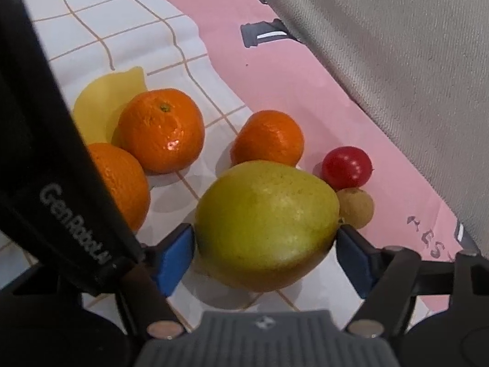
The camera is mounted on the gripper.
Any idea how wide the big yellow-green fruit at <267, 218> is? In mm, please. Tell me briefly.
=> Approximately 55 millimeters.
